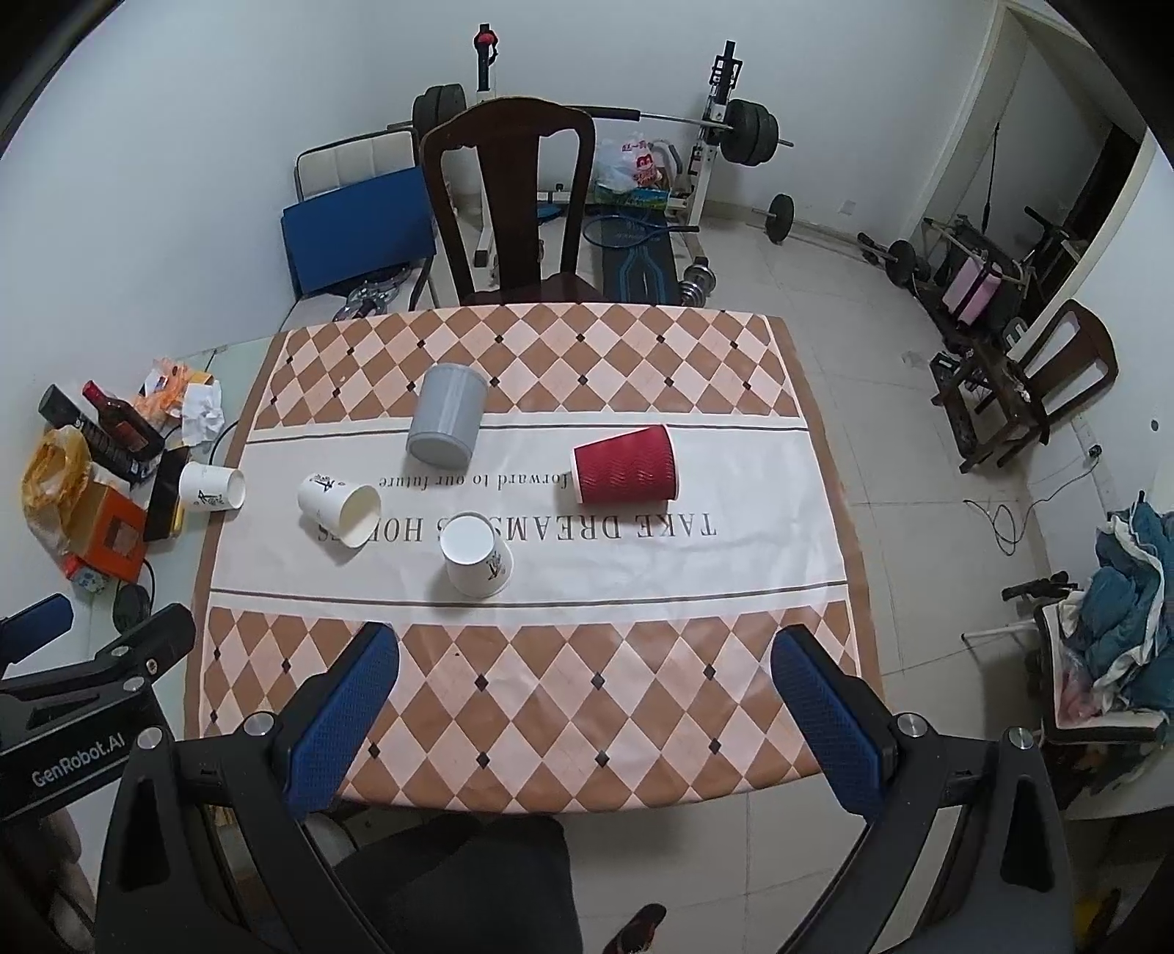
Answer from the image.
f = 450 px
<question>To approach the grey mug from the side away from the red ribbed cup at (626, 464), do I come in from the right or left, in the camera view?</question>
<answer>left</answer>
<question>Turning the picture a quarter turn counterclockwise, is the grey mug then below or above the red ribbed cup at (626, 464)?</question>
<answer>below</answer>
